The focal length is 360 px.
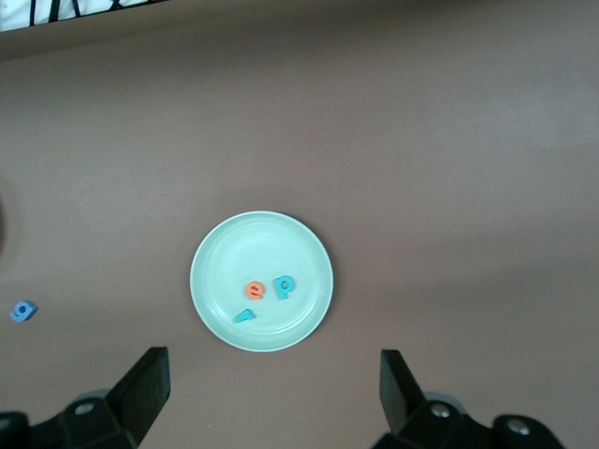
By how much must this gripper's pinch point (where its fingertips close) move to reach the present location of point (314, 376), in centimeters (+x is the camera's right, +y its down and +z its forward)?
(3.0, 16.4, 37.3)

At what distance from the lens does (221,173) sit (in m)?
0.52

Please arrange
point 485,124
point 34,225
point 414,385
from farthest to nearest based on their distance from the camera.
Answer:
1. point 34,225
2. point 485,124
3. point 414,385

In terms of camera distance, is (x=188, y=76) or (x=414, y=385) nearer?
(x=414, y=385)

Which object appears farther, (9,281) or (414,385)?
(9,281)

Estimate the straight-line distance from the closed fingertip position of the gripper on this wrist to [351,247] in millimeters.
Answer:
367

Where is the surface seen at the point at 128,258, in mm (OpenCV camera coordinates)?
(-256, 48, 533)

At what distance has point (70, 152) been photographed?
52.5 centimetres

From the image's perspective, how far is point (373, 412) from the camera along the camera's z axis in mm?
538

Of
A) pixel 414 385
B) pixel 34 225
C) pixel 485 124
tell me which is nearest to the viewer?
pixel 414 385

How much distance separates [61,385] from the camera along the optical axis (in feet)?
1.81

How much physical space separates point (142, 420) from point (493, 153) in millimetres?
528

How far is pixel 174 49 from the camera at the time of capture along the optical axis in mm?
509

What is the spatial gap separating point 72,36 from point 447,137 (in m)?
0.55

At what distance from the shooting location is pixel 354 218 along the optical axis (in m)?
0.52

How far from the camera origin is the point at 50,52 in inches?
20.35

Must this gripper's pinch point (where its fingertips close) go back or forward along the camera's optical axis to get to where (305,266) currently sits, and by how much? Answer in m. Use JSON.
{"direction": "forward", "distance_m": 0.354}

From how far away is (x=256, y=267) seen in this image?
522 millimetres

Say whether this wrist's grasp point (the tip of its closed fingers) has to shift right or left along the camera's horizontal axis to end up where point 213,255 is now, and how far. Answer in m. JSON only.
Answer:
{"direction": "left", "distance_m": 0.115}

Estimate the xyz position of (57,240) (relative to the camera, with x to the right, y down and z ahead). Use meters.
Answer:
(-0.364, 0.022, 0.535)

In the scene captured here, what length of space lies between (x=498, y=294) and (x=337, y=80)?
1.252 feet

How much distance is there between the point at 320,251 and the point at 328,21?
1.046ft

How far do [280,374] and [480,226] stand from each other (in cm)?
36.2

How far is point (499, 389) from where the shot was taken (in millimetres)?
528

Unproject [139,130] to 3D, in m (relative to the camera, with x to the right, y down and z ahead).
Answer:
(-0.233, -0.138, 0.519)

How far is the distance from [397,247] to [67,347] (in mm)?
517

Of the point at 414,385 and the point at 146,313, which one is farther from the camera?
the point at 146,313
